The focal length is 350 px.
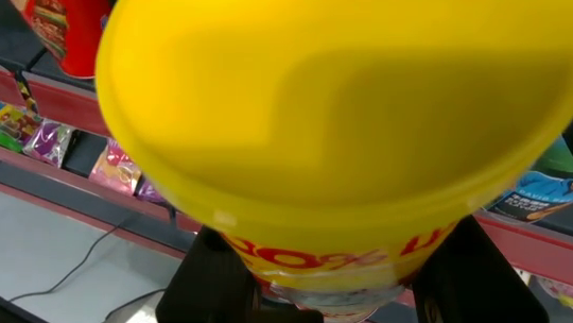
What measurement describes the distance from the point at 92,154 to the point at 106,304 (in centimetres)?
62.6

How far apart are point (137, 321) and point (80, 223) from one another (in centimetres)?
53.5

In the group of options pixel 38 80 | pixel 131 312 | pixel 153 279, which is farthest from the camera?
pixel 153 279

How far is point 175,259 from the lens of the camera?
3.810ft

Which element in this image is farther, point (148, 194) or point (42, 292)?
point (42, 292)

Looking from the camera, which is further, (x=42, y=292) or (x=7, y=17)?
(x=42, y=292)

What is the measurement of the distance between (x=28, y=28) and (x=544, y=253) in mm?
526

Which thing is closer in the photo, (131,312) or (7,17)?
(7,17)

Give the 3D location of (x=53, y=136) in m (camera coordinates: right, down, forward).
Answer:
(-0.509, -0.055, 0.777)

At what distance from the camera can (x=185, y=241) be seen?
1101 mm

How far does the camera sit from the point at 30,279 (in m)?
1.195

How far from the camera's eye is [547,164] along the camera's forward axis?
190mm

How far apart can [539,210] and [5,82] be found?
474 mm

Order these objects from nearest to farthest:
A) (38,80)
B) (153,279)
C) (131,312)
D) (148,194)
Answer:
(38,80)
(148,194)
(131,312)
(153,279)

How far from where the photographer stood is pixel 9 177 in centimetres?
121.4

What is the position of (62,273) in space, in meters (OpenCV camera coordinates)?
(-0.750, 0.375, 1.189)

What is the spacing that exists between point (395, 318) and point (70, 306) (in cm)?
102.9

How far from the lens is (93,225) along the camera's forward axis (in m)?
1.151

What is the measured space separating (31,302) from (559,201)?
4.815 ft

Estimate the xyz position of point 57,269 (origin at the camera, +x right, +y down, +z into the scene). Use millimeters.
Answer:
(-767, 362, 1195)

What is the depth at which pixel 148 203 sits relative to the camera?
28.63 inches

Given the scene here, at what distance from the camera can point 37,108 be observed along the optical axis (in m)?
0.353

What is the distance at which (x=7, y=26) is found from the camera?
37.5cm
